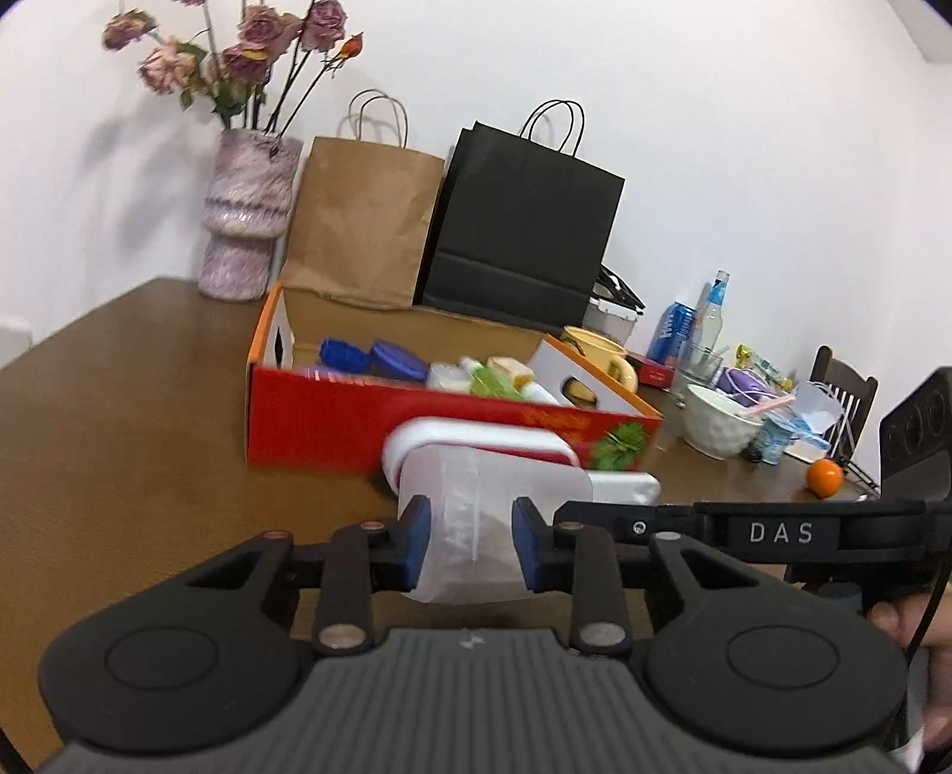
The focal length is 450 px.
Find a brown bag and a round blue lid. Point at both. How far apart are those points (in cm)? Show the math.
Brown bag: pixel (365, 197), depth: about 58.3 cm
Round blue lid: pixel (398, 358), depth: about 43.5 cm
Gap in the image plane: about 26.3 cm
Depth gap = 58.3 - 43.5 = 14.8 cm
Straight-line distance = sqrt(gap in the image plane^2 + depth gap^2) = sqrt(26.3^2 + 14.8^2) = 30.2 cm
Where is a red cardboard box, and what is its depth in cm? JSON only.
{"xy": [302, 420], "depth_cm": 24.8}
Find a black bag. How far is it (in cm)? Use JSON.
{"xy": [523, 216], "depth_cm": 59.9}
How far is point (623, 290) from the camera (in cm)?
74.2
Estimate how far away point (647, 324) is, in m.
0.84
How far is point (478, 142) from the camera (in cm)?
54.5
